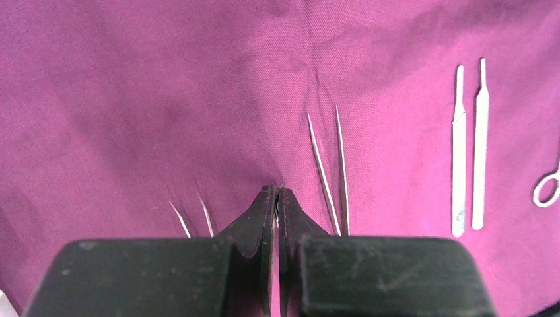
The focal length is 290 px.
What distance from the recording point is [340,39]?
0.466 ft

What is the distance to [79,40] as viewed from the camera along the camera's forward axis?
0.114 metres

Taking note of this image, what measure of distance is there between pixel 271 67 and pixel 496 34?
0.455 ft

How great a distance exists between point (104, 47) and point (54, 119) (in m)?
0.037

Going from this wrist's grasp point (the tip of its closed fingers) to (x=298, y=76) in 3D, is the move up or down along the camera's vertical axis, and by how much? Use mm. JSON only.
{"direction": "up", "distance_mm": 59}

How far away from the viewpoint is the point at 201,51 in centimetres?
12.7

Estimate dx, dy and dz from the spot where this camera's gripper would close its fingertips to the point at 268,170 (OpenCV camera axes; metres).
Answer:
(-0.004, -0.012, 0.004)

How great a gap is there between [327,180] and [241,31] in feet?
0.299

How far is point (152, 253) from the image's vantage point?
0.033 metres

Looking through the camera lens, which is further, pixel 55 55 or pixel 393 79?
pixel 393 79

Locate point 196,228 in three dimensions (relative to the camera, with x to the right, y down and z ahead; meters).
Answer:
(-0.045, 0.037, 0.153)

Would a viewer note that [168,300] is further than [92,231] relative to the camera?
No

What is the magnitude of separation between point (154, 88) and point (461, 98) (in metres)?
0.174

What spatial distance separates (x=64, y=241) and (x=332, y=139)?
0.144 meters

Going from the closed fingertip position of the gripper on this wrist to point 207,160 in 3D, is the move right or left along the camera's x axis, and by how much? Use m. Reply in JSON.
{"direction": "left", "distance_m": 0.034}

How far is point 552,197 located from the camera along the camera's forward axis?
0.754 feet

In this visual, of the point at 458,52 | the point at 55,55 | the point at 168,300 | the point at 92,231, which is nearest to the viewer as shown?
the point at 168,300

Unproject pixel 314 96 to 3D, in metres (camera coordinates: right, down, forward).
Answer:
(0.018, -0.033, 0.148)

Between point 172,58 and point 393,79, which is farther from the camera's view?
point 393,79

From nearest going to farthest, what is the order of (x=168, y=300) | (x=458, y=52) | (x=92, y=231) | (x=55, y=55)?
(x=168, y=300)
(x=55, y=55)
(x=92, y=231)
(x=458, y=52)

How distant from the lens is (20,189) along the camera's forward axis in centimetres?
12.4

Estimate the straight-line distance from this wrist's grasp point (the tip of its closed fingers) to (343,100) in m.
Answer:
0.062

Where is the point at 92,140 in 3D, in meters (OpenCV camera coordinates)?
(-0.083, -0.009, 0.126)

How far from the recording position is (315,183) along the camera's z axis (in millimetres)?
164

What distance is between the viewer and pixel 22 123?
11.7 cm

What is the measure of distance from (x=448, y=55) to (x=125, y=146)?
179 mm

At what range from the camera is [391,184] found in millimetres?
180
